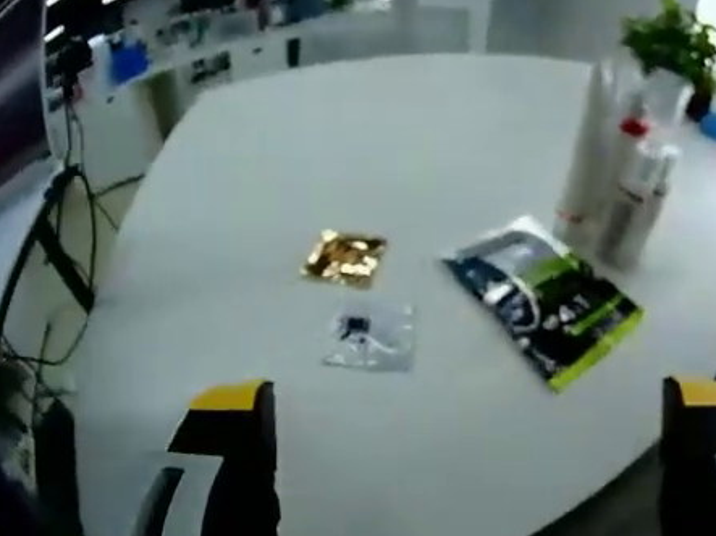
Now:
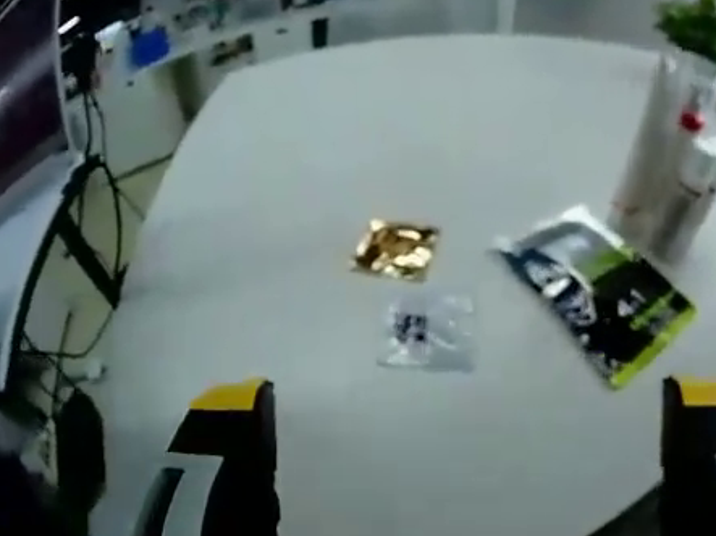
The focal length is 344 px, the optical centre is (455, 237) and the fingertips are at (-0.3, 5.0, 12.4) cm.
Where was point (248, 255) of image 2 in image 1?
[211, 266]
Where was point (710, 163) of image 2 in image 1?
[653, 167]
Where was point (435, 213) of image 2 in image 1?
[383, 226]
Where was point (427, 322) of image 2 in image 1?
[369, 327]
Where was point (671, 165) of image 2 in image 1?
[613, 171]
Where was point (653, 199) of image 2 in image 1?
[597, 206]
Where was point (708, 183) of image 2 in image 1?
[652, 187]
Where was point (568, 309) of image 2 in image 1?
[509, 314]
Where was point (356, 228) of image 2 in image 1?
[309, 238]
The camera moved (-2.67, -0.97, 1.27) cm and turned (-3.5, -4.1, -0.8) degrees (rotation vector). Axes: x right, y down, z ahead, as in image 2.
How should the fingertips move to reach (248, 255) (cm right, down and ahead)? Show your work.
In image 1: (211, 266)
Lens distortion: too large to triangulate
Depth by eye ≈ 27.7 cm
Right of the camera ≈ -19.3 cm
Down from the camera ≈ 1.7 cm
From the fingertips = (right, down, depth) − fingertips = (-19.3, 1.7, 27.7) − (-0.3, 5.0, 12.4) = (-19.0, -3.3, 15.3) cm
Between the fingers? no
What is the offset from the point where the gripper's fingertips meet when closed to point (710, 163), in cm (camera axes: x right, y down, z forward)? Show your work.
In image 1: (653, 167)
Lens distortion: too large to triangulate
Depth by eye ≈ 21.7 cm
Right of the camera ≈ 20.6 cm
Down from the camera ≈ -6.0 cm
From the fingertips = (right, down, depth) − fingertips = (20.6, -6.0, 21.7) − (-0.3, 5.0, 12.4) = (20.9, -11.0, 9.3) cm
Between the fingers? no
